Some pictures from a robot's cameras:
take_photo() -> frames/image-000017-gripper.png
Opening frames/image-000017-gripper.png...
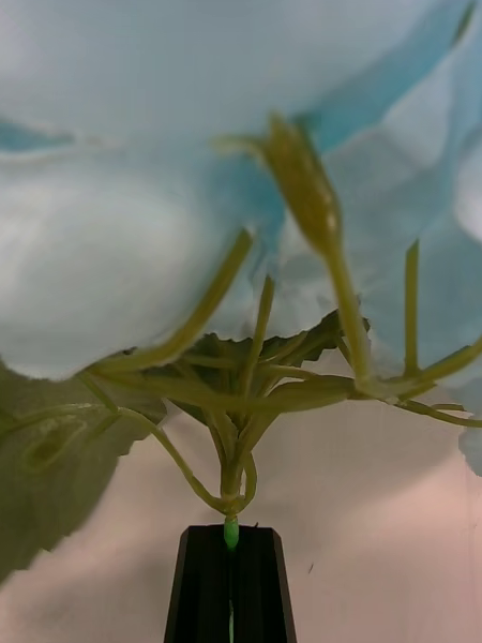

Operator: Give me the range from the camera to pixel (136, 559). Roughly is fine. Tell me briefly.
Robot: Estimated at 11cm.
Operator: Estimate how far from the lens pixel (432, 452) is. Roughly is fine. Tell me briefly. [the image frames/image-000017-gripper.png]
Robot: The camera is 13cm from pixel (432, 452).
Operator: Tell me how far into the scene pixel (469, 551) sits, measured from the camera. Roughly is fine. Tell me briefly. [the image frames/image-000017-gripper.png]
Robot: The camera is 14cm from pixel (469, 551).
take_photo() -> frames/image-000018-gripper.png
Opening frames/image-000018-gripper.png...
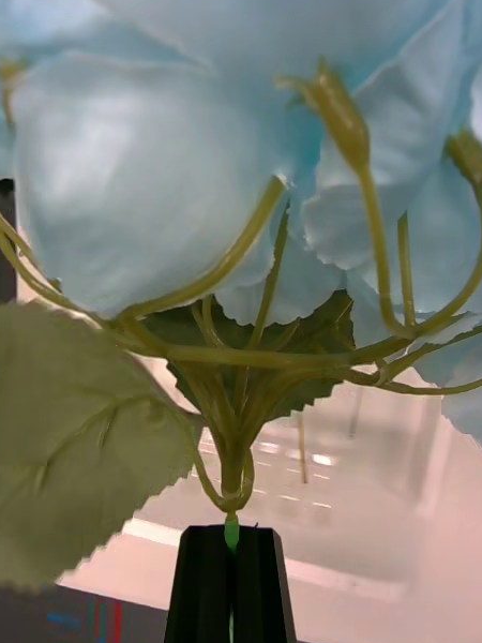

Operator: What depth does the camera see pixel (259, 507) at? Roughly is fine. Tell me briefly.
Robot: It's roughly 40cm from the lens.
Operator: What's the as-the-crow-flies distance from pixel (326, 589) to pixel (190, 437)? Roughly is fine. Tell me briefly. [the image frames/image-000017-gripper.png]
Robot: The distance is about 7cm.
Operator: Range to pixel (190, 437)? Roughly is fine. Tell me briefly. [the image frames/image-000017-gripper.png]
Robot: 11cm.
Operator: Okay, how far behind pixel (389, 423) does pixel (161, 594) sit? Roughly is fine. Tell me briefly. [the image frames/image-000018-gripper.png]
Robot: Around 8cm deeper.
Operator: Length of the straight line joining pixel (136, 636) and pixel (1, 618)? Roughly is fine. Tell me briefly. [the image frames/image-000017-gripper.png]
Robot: Just about 4cm.
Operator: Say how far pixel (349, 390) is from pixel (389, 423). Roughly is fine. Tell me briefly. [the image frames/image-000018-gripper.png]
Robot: Looks like 4cm.
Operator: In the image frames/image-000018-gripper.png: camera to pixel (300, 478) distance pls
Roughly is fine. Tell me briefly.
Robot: Roughly 37cm from the viewpoint.
